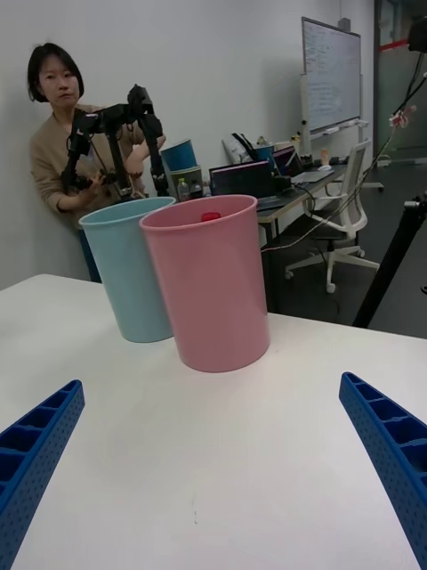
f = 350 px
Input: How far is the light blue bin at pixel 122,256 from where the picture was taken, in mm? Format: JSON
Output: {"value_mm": 538}
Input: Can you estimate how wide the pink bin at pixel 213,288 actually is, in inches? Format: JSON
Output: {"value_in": 5.5}
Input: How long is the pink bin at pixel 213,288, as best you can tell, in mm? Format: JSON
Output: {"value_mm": 265}
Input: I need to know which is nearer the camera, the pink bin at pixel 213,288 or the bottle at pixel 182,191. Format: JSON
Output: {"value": "pink bin"}
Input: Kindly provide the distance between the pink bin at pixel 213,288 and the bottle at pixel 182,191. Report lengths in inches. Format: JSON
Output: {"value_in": 53.1}
